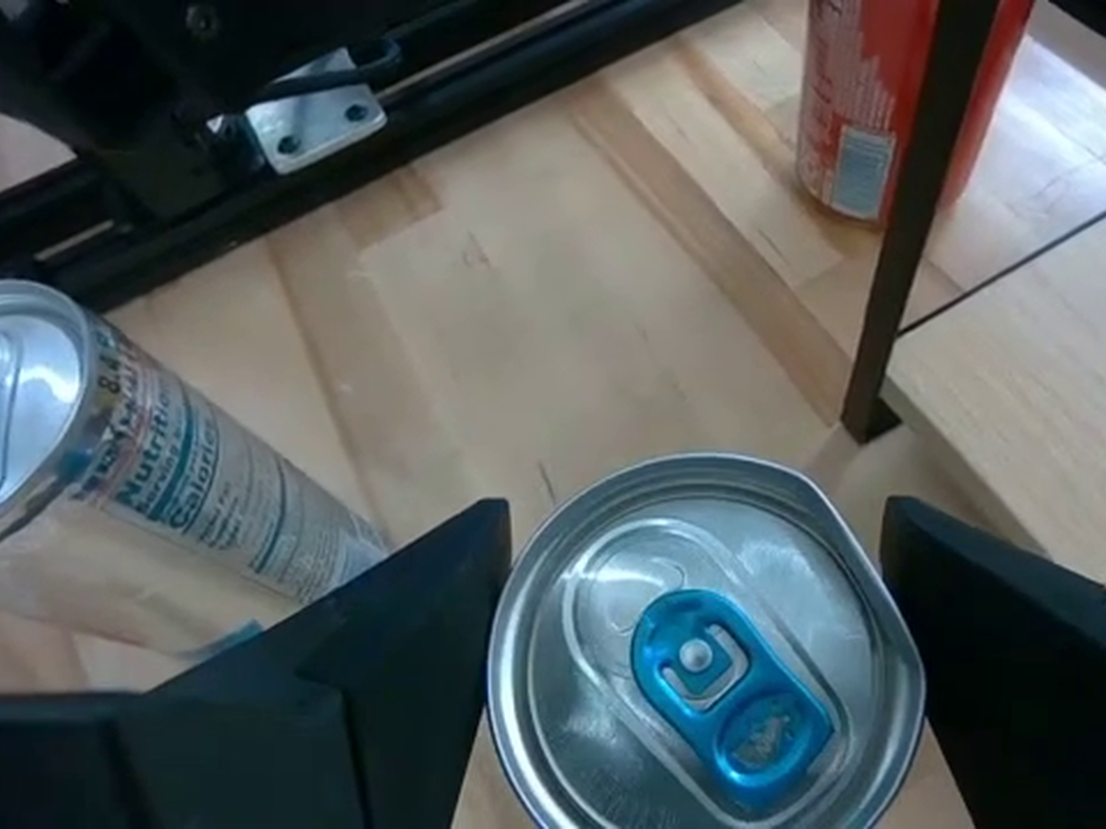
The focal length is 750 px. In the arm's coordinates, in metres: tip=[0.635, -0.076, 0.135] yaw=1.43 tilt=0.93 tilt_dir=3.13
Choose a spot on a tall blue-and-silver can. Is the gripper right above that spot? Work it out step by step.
Tall blue-and-silver can: pixel (699, 668)
Going straight down, the gripper lands at: (710, 537)
Offset right in the image ~ -0.002 m
Offset up in the image ~ -0.020 m
Image right, in the arm's axes = (cos(yaw), sin(yaw)) = (cos(1.43), sin(1.43)) = (0.140, 0.990)
Image up, in the arm's axes = (-sin(yaw), cos(yaw)) = (-0.990, 0.140)
Move = offset right * image right + offset up * image up = -0.002 * (0.140, 0.990) + (-0.020) * (-0.990, 0.140) = (0.020, -0.005) m
Target = tip + move = (0.635, -0.076) + (0.020, -0.005) = (0.655, -0.081) m
Distance to move = sqrt(0.020**2 + (-0.005)**2) = 0.021 m
Lined up (within 0.02 m)? 0.021 >= 0.02, so no
